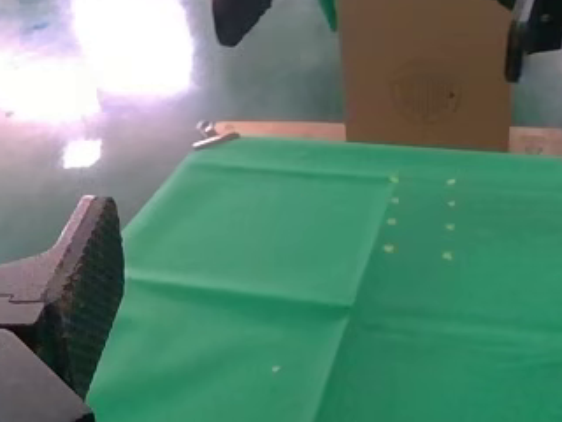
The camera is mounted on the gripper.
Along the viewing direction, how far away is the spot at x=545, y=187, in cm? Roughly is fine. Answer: 103 centimeters
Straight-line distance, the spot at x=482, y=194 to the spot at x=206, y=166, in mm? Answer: 390 millimeters
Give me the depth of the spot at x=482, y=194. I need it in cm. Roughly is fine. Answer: 103 centimeters
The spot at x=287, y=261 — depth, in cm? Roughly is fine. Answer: 93 centimeters
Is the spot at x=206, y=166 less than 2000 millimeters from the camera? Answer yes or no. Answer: Yes
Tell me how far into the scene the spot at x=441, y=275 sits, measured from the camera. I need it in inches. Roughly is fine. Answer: 35 inches
